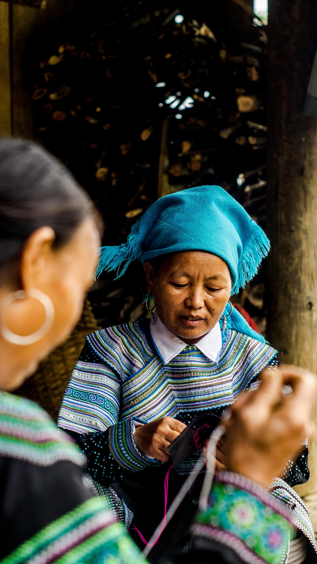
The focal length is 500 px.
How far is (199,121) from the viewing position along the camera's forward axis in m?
4.04

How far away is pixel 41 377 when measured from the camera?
3.69 m

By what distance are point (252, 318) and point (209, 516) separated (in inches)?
138

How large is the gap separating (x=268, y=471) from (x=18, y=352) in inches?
20.3

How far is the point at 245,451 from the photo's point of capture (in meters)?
0.95

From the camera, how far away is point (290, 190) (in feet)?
10.1

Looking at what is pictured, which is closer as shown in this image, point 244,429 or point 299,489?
point 244,429

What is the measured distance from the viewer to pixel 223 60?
3.99 metres

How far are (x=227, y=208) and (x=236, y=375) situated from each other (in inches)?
26.0

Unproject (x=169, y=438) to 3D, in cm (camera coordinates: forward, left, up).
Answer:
(155, -3, -48)

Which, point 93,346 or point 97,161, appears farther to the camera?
point 97,161

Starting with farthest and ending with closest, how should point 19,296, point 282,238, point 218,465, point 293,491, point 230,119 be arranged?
point 230,119, point 282,238, point 293,491, point 218,465, point 19,296

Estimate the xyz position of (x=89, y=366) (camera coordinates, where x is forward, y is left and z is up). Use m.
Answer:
(1.92, 0.26, -0.32)

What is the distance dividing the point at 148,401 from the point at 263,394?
938 millimetres

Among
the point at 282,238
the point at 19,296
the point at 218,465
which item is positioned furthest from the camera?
the point at 282,238

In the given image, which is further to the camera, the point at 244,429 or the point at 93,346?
the point at 93,346

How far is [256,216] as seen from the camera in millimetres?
4223

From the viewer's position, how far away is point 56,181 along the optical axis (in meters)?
0.88

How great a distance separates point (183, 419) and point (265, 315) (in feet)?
6.58

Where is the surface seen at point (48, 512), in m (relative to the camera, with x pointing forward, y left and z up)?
(0.76, 0.17, -0.35)

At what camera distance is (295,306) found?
314 centimetres

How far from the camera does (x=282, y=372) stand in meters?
1.21

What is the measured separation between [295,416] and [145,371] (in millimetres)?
1033
